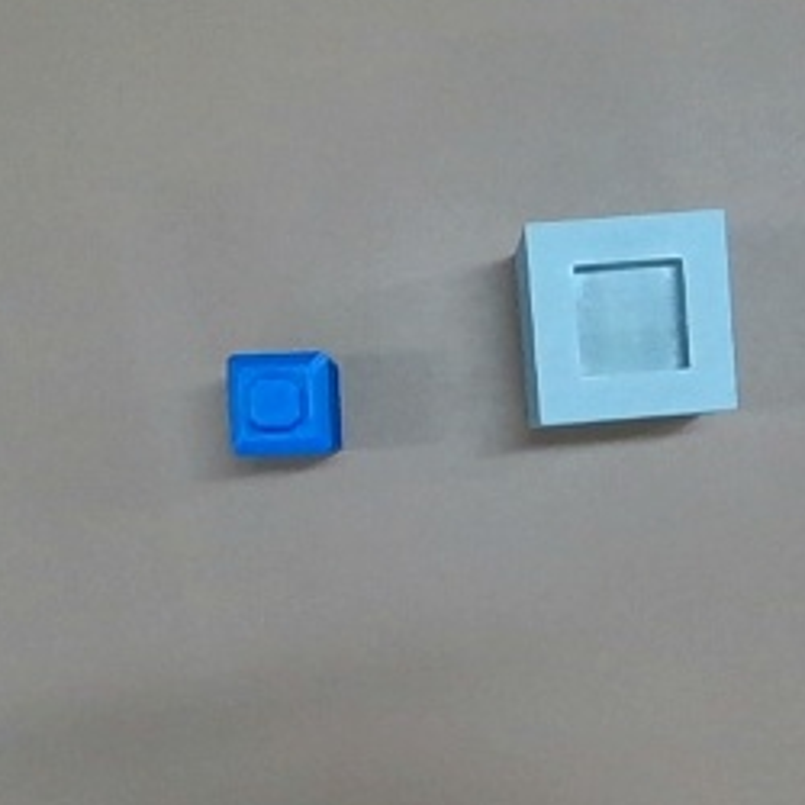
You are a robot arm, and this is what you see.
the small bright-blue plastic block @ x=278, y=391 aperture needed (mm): 49
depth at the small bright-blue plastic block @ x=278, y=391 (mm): 559
